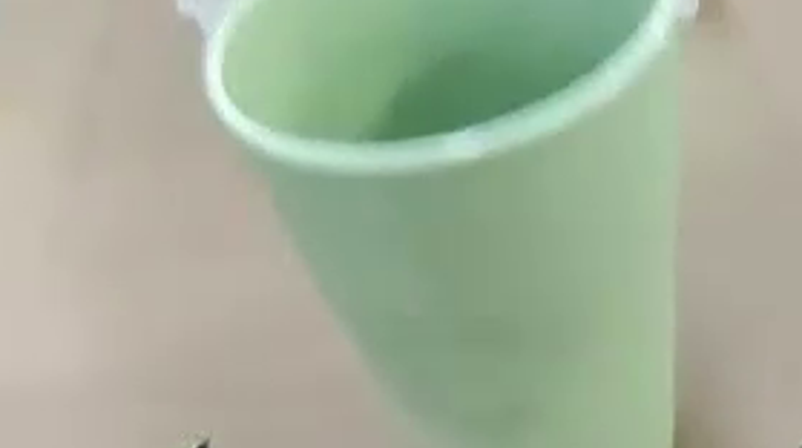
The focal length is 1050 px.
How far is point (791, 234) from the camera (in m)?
0.334
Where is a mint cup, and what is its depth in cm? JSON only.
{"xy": [446, 81], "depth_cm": 23.2}
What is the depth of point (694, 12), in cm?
43.2
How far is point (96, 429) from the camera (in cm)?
32.6
